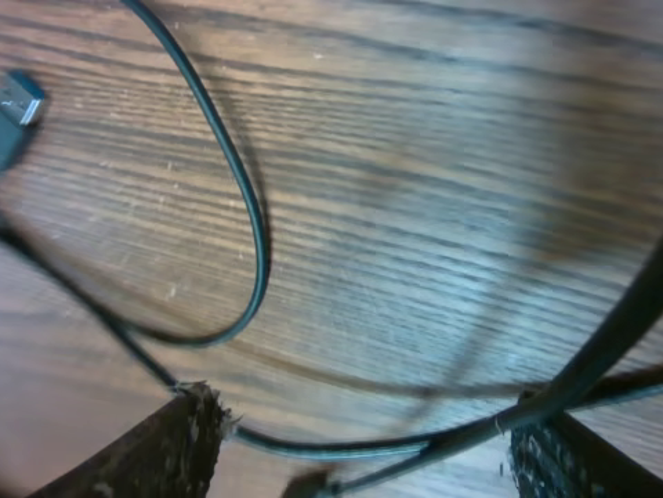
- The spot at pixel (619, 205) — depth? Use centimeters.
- The spot at pixel (619, 205) sits about 9.6 cm away.
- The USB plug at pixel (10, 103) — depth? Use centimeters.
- The USB plug at pixel (10, 103) sits about 16.4 cm away.
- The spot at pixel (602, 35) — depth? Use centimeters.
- The spot at pixel (602, 35) sits about 8.4 cm away.
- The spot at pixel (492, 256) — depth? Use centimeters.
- The spot at pixel (492, 256) sits about 11.5 cm away.
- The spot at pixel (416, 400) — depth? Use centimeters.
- The spot at pixel (416, 400) sits about 15.0 cm away.
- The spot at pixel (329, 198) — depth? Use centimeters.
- The spot at pixel (329, 198) sits about 12.8 cm away.
